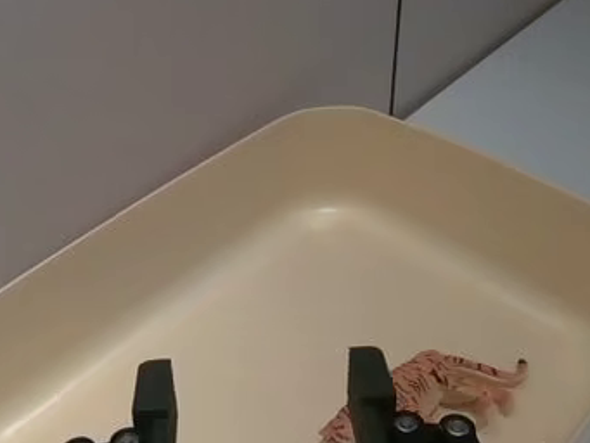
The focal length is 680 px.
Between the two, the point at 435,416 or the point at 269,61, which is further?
the point at 269,61

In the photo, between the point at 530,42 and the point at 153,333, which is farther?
the point at 530,42

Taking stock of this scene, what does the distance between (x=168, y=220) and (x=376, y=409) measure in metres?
0.257

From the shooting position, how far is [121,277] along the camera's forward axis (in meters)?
0.386

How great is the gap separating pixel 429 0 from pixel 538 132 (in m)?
0.141

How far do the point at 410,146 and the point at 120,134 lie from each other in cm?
19.7

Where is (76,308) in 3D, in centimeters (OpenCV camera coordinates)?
(-12.2, 4.9, 36.9)

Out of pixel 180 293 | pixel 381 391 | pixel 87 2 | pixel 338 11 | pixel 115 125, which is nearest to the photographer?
pixel 381 391

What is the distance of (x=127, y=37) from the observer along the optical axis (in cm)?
33.7

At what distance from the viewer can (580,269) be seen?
1.343 feet

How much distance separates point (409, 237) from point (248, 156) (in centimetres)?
13.1

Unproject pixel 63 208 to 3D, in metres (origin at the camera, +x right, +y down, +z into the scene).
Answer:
(-0.124, -0.007, 0.354)

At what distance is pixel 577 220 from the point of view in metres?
0.402

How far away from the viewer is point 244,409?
14.60 inches

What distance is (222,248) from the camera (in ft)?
1.455

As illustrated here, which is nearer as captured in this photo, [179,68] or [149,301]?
[179,68]

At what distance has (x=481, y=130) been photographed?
593 mm

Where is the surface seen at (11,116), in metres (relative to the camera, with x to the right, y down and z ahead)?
(-0.130, -0.048, 0.303)

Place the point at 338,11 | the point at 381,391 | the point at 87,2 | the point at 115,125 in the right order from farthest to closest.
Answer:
1. the point at 338,11
2. the point at 115,125
3. the point at 87,2
4. the point at 381,391

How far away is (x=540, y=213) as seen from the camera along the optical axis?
1.366 feet

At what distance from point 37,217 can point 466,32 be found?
0.461m

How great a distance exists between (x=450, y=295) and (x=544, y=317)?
56 mm

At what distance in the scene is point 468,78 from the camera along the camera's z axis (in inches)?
25.74
